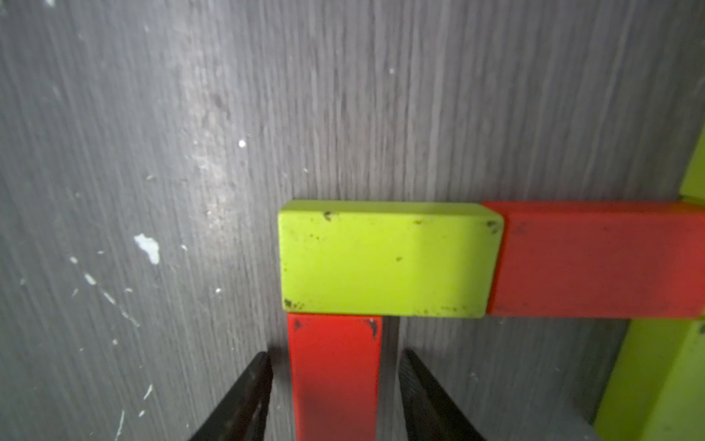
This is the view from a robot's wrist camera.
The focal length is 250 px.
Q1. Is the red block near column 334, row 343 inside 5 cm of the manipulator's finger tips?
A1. Yes

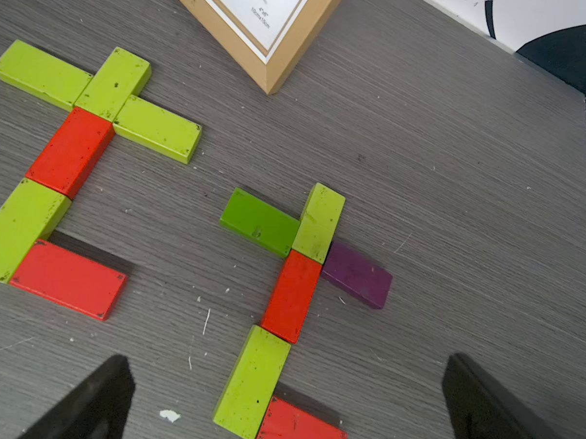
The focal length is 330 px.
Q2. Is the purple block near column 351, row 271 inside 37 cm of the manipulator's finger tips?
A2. Yes

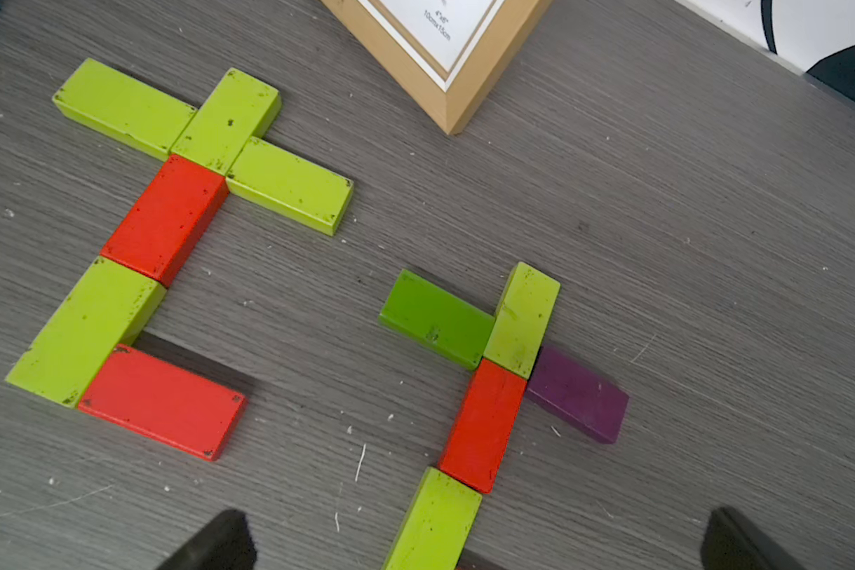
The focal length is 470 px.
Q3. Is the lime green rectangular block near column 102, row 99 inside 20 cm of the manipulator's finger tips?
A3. No

